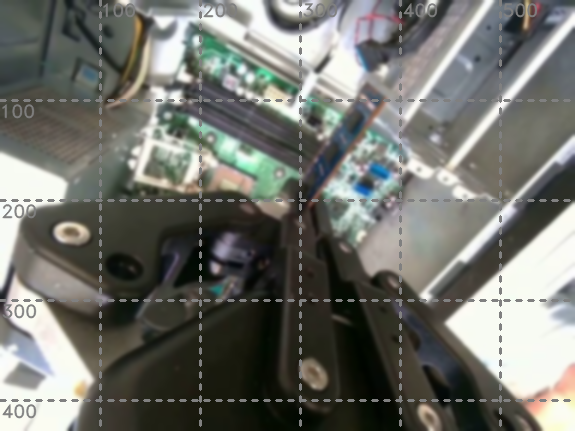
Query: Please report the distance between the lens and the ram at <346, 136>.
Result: 145 mm.
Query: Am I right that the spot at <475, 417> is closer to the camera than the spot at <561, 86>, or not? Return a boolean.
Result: True
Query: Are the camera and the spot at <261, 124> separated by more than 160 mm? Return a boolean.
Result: True
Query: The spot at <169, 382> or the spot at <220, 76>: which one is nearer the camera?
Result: The spot at <169, 382>.
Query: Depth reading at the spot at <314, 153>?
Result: 345 mm.
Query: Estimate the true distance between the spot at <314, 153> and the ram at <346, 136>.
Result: 202 mm.
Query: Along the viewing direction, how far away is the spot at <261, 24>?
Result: 307 mm.
